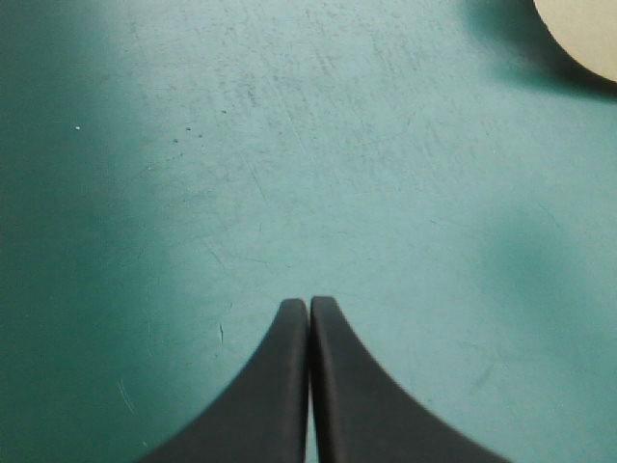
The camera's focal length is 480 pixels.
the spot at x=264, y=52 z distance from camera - 36.6 centimeters
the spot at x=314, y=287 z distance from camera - 26.9 centimeters
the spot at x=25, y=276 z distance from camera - 25.4 centimeters
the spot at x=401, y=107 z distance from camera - 35.4 centimeters
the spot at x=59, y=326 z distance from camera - 24.2 centimeters
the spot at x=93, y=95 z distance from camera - 32.5 centimeters
